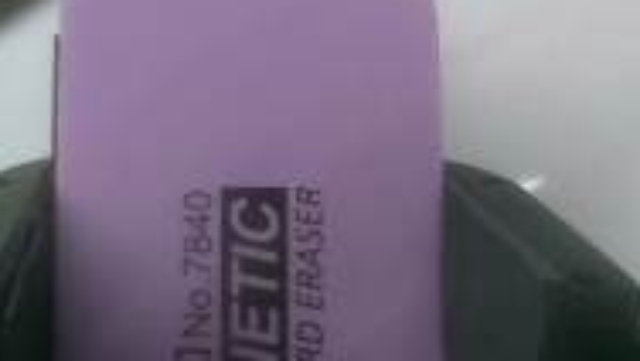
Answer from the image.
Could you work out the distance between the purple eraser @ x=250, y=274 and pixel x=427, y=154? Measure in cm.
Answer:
2.5
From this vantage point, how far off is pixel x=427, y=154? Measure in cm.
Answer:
9.2
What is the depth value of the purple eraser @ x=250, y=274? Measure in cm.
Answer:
8.6
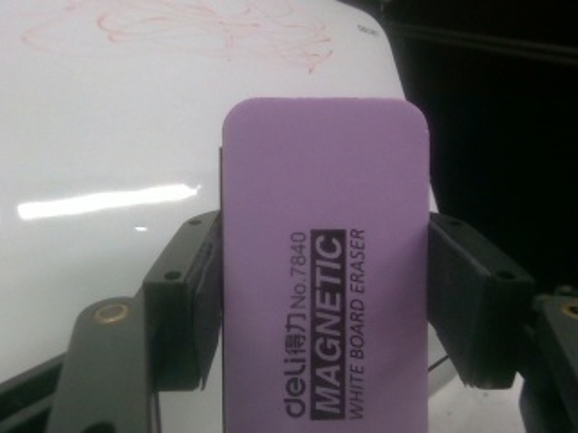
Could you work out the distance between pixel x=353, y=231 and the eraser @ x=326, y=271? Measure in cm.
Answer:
1.1
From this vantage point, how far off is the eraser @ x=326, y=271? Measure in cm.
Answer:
8.5
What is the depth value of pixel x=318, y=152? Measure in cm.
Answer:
9.0
